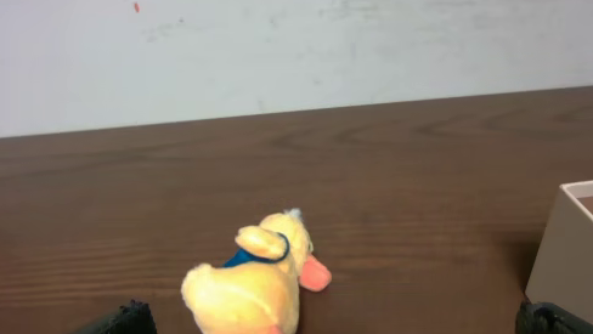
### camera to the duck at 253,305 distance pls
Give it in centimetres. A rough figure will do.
24cm.

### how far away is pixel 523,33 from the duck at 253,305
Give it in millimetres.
539mm.

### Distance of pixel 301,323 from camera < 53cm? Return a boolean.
True

